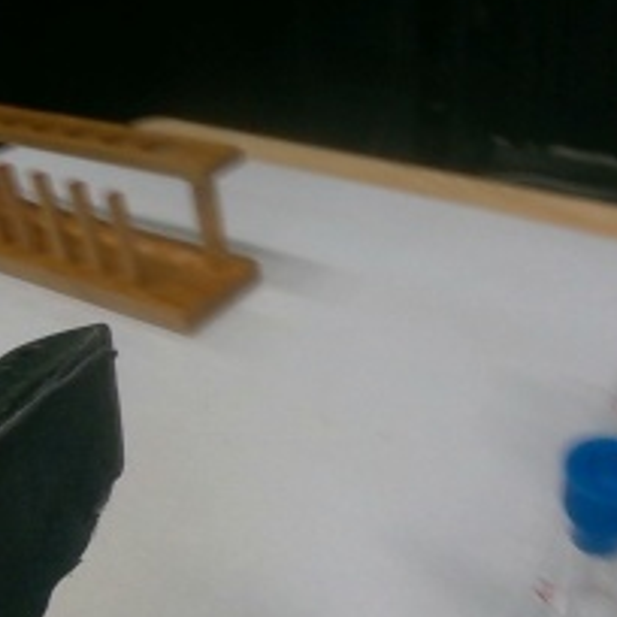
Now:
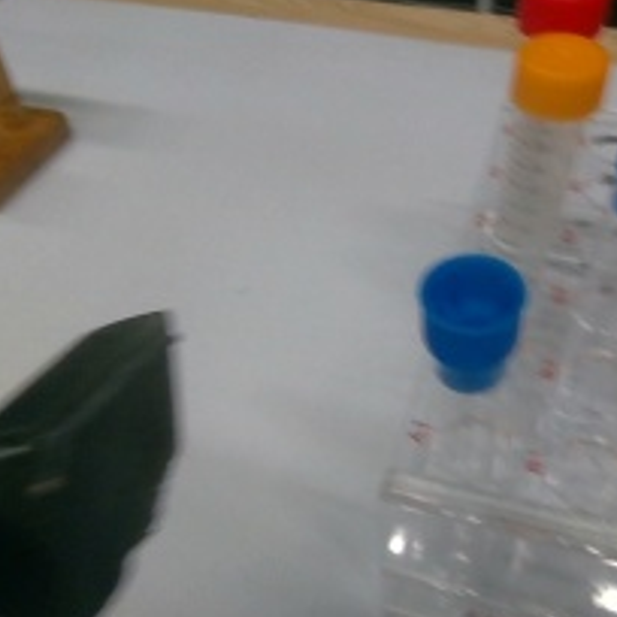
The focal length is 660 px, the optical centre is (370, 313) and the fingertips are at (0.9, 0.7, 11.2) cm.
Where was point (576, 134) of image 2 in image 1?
out of view
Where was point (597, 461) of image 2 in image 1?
out of view
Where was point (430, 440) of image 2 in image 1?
[555, 599]
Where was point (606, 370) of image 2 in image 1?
out of view
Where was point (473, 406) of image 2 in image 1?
[598, 574]
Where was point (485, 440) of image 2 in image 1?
[607, 609]
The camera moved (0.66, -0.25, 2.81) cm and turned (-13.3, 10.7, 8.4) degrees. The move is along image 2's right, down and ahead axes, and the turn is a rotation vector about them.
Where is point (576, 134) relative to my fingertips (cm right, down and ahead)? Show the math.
In image 1: out of view, so can't triangulate
Depth by eye ≈ 14.9 cm
Right of the camera = (x − centre x) × depth ÷ focal length = (576 − 370) × 14.9 ÷ 660 = 4.7 cm
Down from the camera = (y − centre y) × depth ÷ focal length = (134 − 313) × 14.9 ÷ 660 = -4.0 cm
From the fingertips = (right, down, depth) − fingertips = (4.7, -4.0, 14.9) − (0.9, 0.7, 11.2) = (3.8, -4.7, 3.7) cm
Between the fingers? no
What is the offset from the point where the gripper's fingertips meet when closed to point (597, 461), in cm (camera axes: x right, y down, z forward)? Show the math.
In image 1: out of view, so can't triangulate
Depth by eye ≈ 13.3 cm
Right of the camera = (x − centre x) × depth ÷ focal length = (597 − 370) × 13.3 ÷ 660 = 4.6 cm
Down from the camera = (y − centre y) × depth ÷ focal length = (461 − 313) × 13.3 ÷ 660 = 3.0 cm
From the fingertips = (right, down, depth) − fingertips = (4.6, 3.0, 13.3) − (0.9, 0.7, 11.2) = (3.7, 2.3, 2.1) cm
Between the fingers? no
